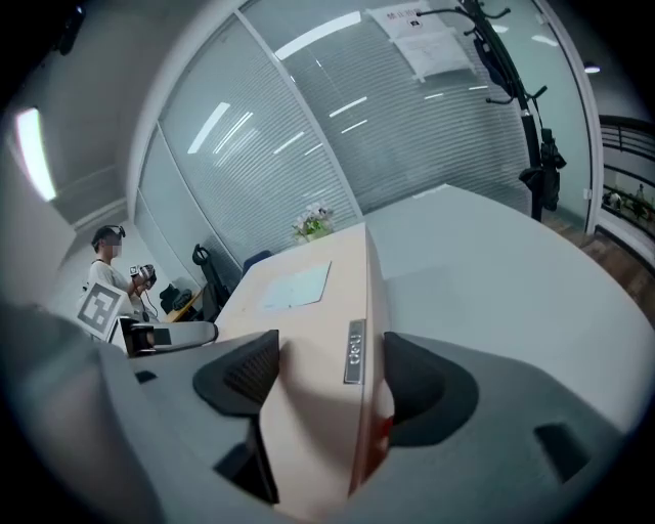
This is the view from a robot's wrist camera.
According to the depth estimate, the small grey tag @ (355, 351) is 7.8 centimeters from the camera.
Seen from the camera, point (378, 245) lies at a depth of 43.0 centimeters.
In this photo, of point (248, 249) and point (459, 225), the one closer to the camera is point (459, 225).
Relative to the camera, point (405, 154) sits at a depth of 57.1 centimeters.
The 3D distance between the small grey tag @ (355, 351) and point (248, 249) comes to 118.0 centimeters.
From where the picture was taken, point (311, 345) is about 9.5 centimeters away.
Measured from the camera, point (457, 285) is 19.7 centimeters away.
